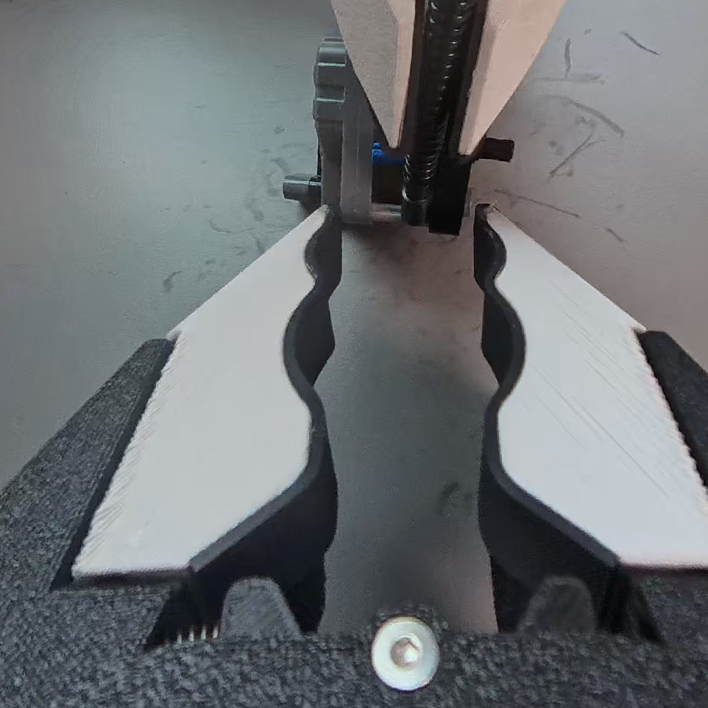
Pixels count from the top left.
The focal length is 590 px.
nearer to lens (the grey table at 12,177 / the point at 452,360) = The point at 452,360.
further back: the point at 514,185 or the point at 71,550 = The point at 514,185.
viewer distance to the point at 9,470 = 18 cm.
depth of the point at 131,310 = 19 cm.
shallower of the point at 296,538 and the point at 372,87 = The point at 296,538.
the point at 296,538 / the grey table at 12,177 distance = 19 cm.
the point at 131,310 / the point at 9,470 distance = 5 cm.
